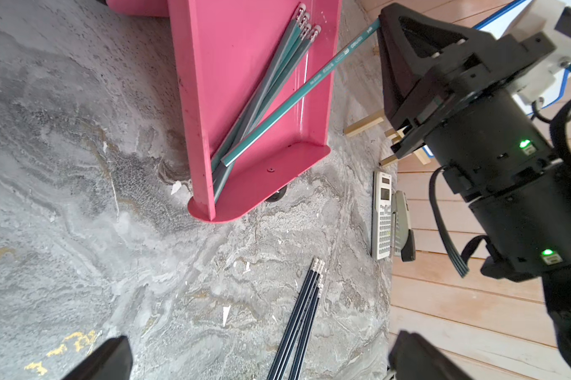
Report the depth value at the pulled-out pink drawer at <237, 15>. Use cm. Answer in a sentence. Answer: From the lens, the pulled-out pink drawer at <237, 15> is about 20.0cm away.
Report the depth value at the green pencil at <286, 107>. Use cm. Answer in a sentence. Answer: From the lens, the green pencil at <286, 107> is about 20.7cm away.
Is the arm lined up on the green pencil at <286, 107>, give or take 2cm? Reply YES or NO. Answer: NO
camera view, up or down, to get the fingers pointed at the pulled-out pink drawer at <237, 15>
Answer in a sentence. Answer: In my own camera frame, to point at the pulled-out pink drawer at <237, 15> I have to go up.
How far across, left or right, is the pulled-out pink drawer at <237, 15> from the jaws? Use cm. Answer in a sentence. Answer: Seen from the wrist camera, the pulled-out pink drawer at <237, 15> is offset from the fingertips by 1.7cm left.
